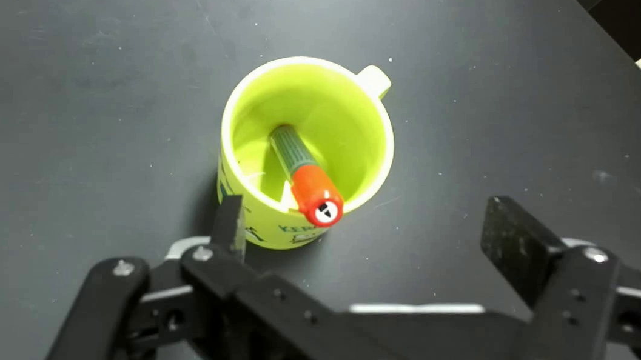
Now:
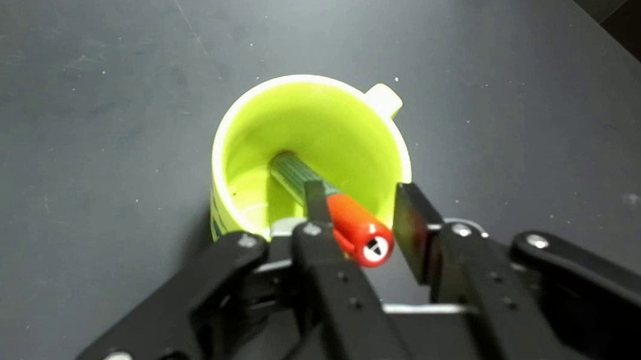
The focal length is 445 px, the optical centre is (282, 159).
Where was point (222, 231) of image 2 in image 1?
[228, 193]
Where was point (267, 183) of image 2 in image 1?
[266, 153]
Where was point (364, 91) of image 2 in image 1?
[357, 72]
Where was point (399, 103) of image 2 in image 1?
[389, 83]
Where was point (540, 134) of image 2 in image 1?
[520, 114]
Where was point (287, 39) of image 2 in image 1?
[289, 19]
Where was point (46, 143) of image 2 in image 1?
[69, 112]
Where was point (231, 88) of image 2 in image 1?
[237, 65]
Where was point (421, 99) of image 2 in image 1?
[413, 79]
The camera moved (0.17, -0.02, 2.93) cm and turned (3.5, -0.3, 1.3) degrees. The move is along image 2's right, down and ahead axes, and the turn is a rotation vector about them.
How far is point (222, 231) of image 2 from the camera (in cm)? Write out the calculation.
In image 1: (228, 193)
Lens distortion: small
Without the rotation = (228, 193) rotated by (-3.5, 0.3, -1.3) degrees = (231, 222)
Parallax in x = 231 − 222 = 9 px, too small to triangulate
Depth ≈ 19.5 cm
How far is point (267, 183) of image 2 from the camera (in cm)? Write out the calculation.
In image 1: (266, 153)
Lens distortion: small
Without the rotation = (266, 153) rotated by (-3.5, 0.3, -1.3) degrees = (268, 181)
Parallax in y = 181 − 183 = -2 px, too small to triangulate
Depth ≈ 27.6 cm
